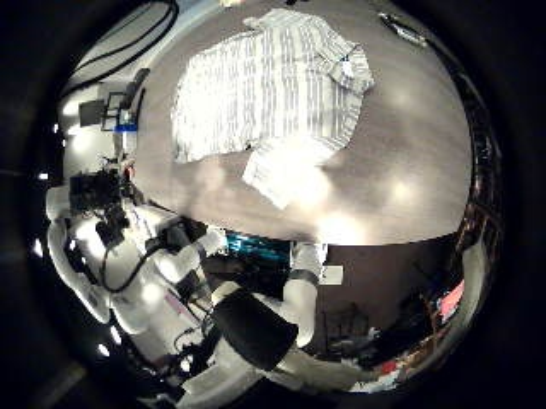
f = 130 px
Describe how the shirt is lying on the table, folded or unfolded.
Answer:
unfolded, spread out
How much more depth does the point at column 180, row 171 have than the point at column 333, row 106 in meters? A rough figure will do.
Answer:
0.27m
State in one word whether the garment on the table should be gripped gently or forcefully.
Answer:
gently
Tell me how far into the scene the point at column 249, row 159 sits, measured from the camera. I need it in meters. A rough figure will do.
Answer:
0.34m
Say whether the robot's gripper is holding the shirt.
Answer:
no, not holding it
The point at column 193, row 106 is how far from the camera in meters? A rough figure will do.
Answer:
0.37m
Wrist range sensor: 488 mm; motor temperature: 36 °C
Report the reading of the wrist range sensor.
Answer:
488 mm
